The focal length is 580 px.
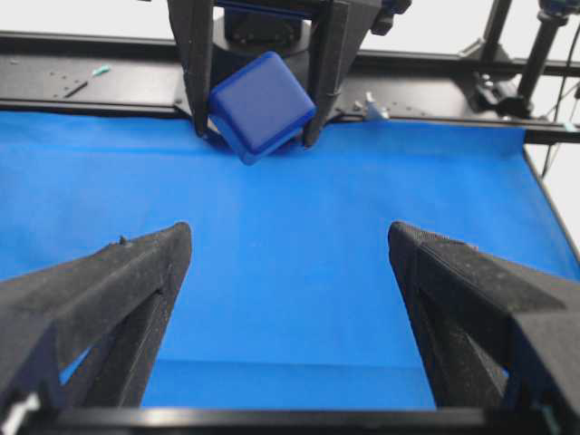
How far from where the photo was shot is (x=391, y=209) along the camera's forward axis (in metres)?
0.580

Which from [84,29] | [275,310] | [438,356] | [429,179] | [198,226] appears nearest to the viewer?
[438,356]

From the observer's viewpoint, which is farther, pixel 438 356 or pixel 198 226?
pixel 198 226

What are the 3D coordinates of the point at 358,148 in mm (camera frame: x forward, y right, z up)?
(648, 88, 74)

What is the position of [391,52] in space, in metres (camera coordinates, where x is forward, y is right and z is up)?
(0.808, 0.155, 0.227)

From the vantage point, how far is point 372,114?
66.1 centimetres

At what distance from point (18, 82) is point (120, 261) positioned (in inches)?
27.15

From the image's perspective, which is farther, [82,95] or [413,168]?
[82,95]

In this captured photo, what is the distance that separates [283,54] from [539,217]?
1.026 ft

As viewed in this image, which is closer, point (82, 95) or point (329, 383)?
point (329, 383)

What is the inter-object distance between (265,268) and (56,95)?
1.237ft

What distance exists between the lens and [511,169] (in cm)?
64.3

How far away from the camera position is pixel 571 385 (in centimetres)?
8.0

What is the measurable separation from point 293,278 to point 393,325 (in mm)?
94

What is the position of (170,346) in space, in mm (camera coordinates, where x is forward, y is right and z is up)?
(446, -85, -103)

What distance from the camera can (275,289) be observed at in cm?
49.4

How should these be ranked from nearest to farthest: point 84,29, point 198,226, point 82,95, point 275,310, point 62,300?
point 62,300
point 275,310
point 198,226
point 82,95
point 84,29

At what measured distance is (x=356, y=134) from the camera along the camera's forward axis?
65.4cm

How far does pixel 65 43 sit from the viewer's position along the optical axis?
2.580 feet

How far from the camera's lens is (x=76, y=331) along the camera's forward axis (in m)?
0.099

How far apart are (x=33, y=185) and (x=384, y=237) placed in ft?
1.152

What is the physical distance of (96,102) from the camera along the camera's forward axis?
66.7 cm

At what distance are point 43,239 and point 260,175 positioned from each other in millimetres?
222
